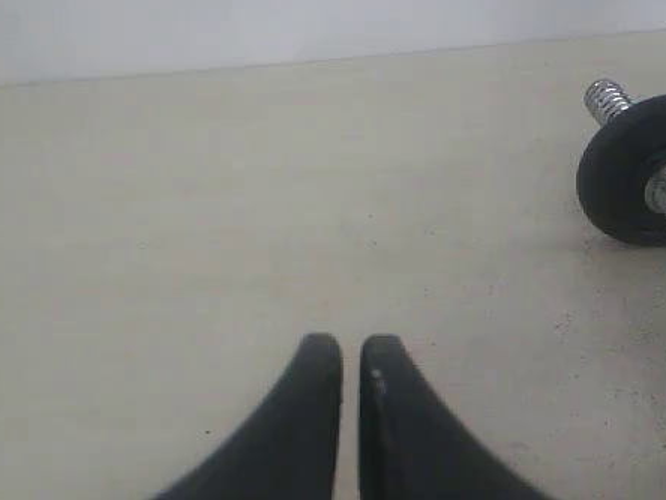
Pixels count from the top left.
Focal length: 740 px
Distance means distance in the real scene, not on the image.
Between pixel (x=285, y=54) and pixel (x=209, y=442), the distance is 40.9 cm.
Pixel (x=3, y=98) and pixel (x=249, y=201) are 30.7 cm apart.
From the viewpoint of this photo, pixel (x=390, y=86) is 61.8 cm away.
From the lens, pixel (x=57, y=69) is about 64.7 cm away.
